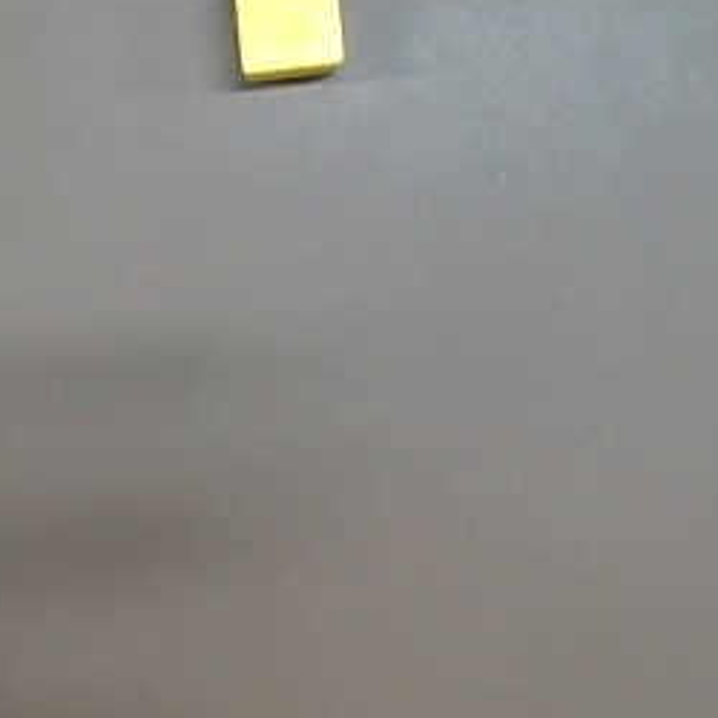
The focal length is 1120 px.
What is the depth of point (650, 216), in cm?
59.7
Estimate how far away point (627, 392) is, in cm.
61.7
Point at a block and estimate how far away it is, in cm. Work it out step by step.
Pixel: (291, 30)
Edge pixels: (240, 25), (340, 15)
Span in pixels = √((340 - 240)² + (25 - 15)²) = 100 px
True span ≈ 4.9 cm
Depth = focal length × true span / span in pixels = 1120 × 4.9 / 100 = 54.9 cm
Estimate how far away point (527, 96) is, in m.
0.588
